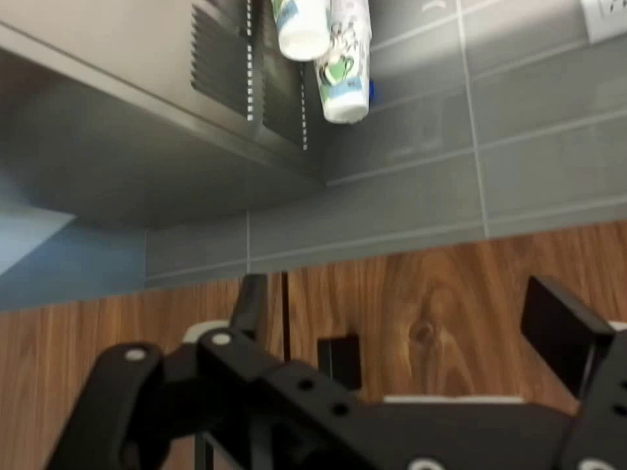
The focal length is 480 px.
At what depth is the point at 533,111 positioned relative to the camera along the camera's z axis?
25.03 inches

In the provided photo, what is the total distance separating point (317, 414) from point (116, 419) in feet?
0.12

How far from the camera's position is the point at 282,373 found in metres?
0.09

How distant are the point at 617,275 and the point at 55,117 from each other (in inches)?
18.76

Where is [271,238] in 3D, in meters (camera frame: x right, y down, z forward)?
(-0.075, 0.006, 0.842)

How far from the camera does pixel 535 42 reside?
2.136ft

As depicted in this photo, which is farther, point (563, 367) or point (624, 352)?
point (563, 367)

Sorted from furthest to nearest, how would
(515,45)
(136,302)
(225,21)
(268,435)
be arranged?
(515,45) → (225,21) → (136,302) → (268,435)

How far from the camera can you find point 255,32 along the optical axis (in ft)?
2.01

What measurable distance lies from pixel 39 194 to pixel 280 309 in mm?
513

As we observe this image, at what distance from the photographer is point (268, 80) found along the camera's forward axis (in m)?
0.63

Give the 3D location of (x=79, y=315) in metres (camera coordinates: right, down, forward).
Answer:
(-0.247, 0.085, 0.500)

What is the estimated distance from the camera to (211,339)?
4.47 inches

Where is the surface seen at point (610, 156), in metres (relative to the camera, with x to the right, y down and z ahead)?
(0.355, -0.094, 0.582)

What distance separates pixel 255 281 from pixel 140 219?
2.548 feet

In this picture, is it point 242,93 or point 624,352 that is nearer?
point 624,352

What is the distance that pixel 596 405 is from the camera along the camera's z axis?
3.40 inches

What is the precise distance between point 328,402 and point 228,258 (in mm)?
818

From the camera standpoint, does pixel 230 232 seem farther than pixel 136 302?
Yes

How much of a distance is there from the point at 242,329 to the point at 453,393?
19.6cm

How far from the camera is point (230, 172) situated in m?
0.63

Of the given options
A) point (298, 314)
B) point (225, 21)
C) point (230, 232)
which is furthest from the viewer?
point (230, 232)

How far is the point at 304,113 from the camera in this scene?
0.70 metres
